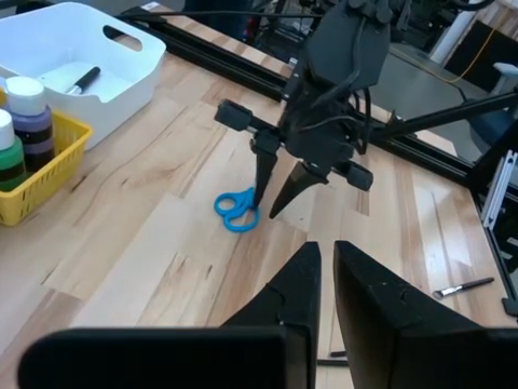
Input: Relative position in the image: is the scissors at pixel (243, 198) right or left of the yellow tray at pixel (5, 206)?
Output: Right.
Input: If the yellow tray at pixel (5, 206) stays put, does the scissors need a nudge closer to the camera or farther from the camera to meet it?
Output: Closer.
